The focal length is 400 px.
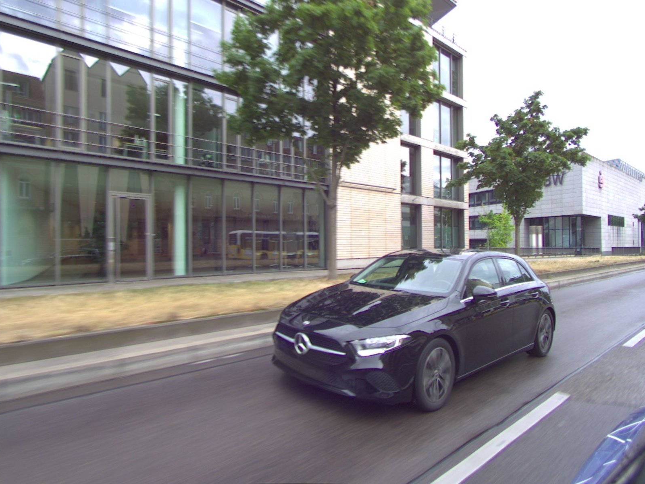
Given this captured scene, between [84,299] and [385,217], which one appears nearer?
[84,299]

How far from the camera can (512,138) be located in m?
23.5

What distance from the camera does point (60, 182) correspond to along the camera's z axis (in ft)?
45.0

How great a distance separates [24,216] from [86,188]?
2.63 meters

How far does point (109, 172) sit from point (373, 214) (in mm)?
13541

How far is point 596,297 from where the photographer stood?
1112cm

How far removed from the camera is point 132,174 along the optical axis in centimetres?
1416

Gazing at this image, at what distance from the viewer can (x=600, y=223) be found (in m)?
56.9

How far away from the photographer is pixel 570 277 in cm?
1503

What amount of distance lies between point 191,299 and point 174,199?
9414 millimetres

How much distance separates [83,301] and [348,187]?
51.6 ft

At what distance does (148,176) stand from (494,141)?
16916mm

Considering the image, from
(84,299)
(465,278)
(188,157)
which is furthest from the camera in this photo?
(188,157)

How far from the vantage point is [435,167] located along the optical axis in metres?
26.9

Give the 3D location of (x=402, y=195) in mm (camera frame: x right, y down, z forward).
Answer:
(4743, -2670, 24325)

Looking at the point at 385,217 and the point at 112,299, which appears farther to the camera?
the point at 385,217

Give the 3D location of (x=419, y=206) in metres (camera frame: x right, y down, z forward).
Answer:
(6.18, -2.22, 26.18)

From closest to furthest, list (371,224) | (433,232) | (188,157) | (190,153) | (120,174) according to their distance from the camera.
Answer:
1. (120,174)
2. (190,153)
3. (188,157)
4. (371,224)
5. (433,232)

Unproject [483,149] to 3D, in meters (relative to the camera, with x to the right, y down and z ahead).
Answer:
(9.29, -5.14, 23.73)

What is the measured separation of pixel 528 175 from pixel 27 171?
22294 millimetres

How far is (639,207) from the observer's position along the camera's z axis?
71.9 m

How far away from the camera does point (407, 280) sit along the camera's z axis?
5.91 metres

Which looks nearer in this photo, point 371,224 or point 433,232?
point 371,224
